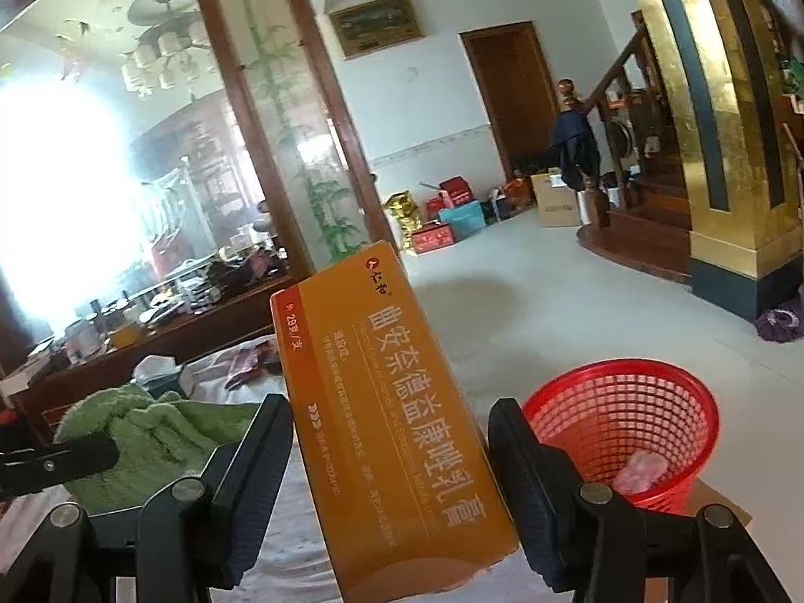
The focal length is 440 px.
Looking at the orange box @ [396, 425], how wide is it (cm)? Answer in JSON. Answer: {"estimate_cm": 4.4}
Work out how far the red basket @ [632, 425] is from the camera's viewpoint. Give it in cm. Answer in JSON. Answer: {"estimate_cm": 43.2}
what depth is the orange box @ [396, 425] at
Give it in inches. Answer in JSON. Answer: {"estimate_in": 4.2}
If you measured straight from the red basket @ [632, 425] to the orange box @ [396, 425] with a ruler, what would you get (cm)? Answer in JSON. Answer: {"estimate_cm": 44.7}
